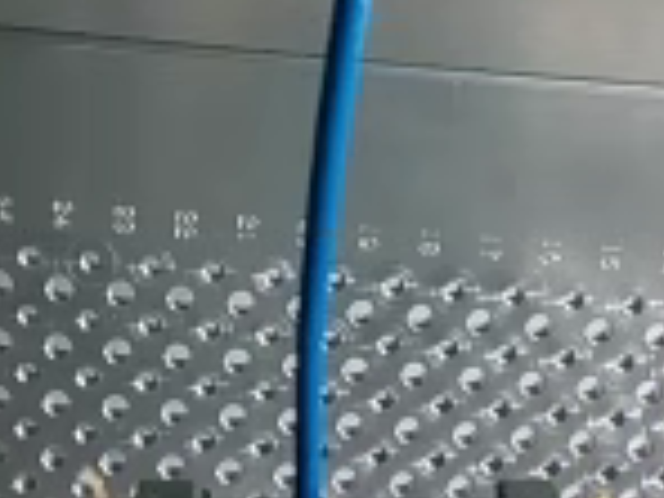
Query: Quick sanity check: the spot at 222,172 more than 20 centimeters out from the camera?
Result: Yes
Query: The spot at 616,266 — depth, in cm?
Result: 44
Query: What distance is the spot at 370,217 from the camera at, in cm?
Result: 44
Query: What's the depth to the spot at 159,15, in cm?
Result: 42
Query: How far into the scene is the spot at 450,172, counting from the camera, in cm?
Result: 44
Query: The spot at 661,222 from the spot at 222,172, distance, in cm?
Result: 14
